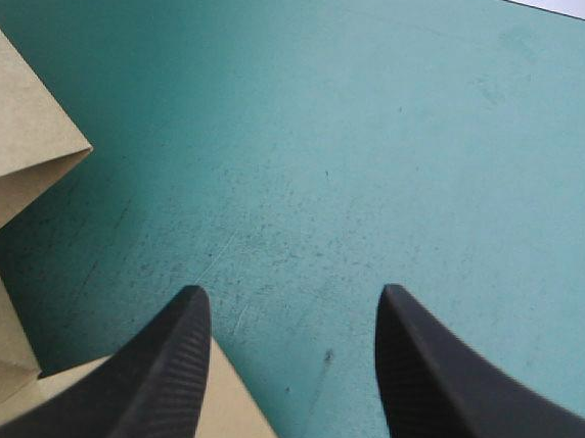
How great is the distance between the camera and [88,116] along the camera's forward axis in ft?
1.410

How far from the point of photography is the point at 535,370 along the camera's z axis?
0.390 m

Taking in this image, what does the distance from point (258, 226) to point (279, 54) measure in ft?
0.529

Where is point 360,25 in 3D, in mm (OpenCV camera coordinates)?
(63, -180, 462)

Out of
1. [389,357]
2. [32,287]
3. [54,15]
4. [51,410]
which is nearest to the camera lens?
[51,410]

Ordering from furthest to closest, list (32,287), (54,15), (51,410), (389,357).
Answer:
(54,15), (32,287), (389,357), (51,410)

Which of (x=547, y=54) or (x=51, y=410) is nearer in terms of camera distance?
(x=51, y=410)

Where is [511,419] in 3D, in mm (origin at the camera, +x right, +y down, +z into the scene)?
(29, 27, 70)

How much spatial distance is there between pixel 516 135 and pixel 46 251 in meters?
0.401

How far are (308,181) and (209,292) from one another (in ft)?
0.398

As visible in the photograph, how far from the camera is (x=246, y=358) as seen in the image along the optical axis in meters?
0.386

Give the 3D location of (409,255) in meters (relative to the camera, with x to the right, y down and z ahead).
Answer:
(0.094, 0.029, 0.409)

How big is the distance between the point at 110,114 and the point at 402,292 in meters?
0.379

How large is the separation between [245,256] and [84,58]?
0.231m

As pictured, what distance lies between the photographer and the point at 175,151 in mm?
426

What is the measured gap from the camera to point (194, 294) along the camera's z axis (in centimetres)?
11.2

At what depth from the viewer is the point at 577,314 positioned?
0.401 meters

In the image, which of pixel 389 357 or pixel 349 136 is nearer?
pixel 389 357

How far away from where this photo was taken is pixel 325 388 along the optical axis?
0.383 metres

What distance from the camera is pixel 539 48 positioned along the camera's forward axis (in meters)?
0.462

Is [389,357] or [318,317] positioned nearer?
[389,357]

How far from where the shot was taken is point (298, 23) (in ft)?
1.508

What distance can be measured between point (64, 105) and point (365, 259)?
288mm
